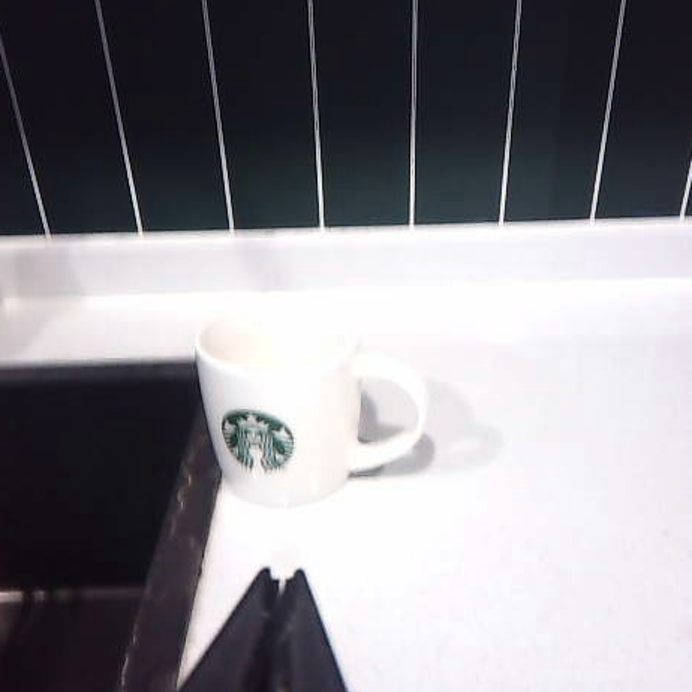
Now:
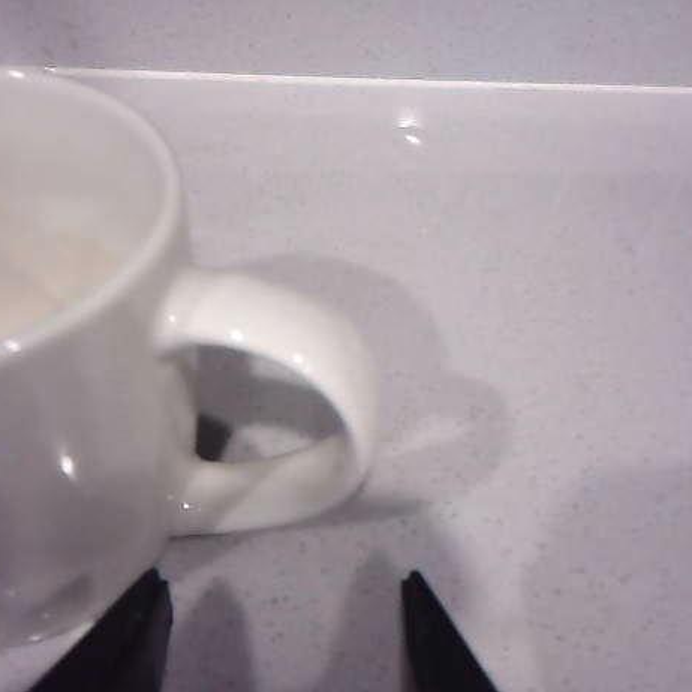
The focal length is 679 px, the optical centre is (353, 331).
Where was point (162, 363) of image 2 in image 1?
[355, 381]
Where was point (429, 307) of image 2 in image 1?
[466, 396]
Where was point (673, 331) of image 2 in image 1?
[597, 406]
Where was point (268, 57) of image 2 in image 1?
[382, 280]
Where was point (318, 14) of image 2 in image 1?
[408, 257]
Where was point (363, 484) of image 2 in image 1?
[430, 462]
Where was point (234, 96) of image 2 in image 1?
[364, 301]
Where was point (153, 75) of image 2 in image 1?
[320, 293]
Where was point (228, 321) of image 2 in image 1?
[376, 366]
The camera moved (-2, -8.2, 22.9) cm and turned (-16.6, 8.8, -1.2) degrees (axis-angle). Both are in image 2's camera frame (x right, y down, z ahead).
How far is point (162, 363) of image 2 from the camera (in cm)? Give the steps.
In image 1: (355, 381)
Lens distortion: small
Corrected for the turn = (355, 381) rotated by (16.6, -8.8, 1.2) degrees = (249, 180)
Disparity in y = 180 - 363 = -183 px
Pixels from centre = 180 - 331 = -151 px
Depth = (focal length × move down - pixels from centre × move ahead) / disparity = (679 × (-8.2) - (-151) × 22.9) / (-183) = (-5567.8 - (-3457.9)) / (-183) = -2109.9 / (-183) = 11.5 cm
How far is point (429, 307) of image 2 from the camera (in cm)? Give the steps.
In image 1: (466, 396)
Lens distortion: small
Corrected for the turn = (466, 396) rotated by (16.6, -8.8, 1.2) degrees = (362, 199)
Disparity in y = 199 - 307 = -108 px
Pixels from centre = 199 - 331 = -132 px
Depth = (focal length × move down - pixels from centre × move ahead) / disparity = (679 × (-8.2) - (-132) × 22.9) / (-108) = (-5567.8 - (-3022.8)) / (-108) = -2545 / (-108) = 23.6 cm
